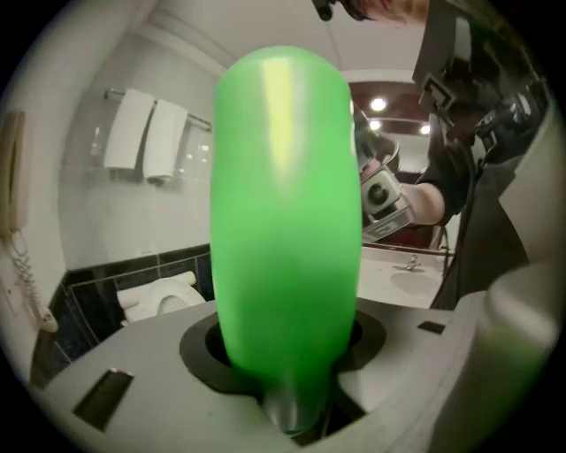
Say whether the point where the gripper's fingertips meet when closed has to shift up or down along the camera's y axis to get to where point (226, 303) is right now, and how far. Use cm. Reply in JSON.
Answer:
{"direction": "up", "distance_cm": 1.9}

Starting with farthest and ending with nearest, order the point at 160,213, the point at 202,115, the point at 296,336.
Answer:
the point at 202,115
the point at 160,213
the point at 296,336

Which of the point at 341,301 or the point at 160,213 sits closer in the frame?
the point at 341,301

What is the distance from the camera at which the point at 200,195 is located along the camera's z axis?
2.394 feet

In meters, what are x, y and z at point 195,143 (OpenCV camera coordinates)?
(-0.503, -0.467, 0.642)

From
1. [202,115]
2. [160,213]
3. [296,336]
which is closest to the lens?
[296,336]

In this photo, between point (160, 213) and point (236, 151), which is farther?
point (160, 213)

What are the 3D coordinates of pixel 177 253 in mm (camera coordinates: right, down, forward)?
(-580, 174, 627)

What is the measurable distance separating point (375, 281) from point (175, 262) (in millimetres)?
1124

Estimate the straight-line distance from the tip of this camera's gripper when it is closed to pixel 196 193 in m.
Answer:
0.814

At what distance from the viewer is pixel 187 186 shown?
651 mm

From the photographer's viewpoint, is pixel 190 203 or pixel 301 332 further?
pixel 190 203

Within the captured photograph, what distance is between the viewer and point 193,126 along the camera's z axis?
1.957 feet

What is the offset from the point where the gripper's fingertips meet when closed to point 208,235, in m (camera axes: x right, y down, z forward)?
(-0.484, 0.034, 0.699)

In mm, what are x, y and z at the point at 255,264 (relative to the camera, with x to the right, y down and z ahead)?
(-9, 15, 46)

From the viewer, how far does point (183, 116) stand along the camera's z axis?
469 mm

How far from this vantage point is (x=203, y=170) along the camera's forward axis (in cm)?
72.5

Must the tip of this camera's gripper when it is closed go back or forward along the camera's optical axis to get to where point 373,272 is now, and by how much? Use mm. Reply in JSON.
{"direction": "forward", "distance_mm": 609}

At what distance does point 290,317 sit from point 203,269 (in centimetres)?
94.7

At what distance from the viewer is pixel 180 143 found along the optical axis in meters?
0.564

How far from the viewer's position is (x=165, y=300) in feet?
1.304

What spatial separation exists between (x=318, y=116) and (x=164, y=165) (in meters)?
0.683

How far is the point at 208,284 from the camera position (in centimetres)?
81.9

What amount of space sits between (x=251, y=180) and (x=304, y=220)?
0.023 m

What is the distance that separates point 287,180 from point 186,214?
0.821m

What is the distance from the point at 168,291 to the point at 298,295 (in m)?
0.638

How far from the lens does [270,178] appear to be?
4.4cm
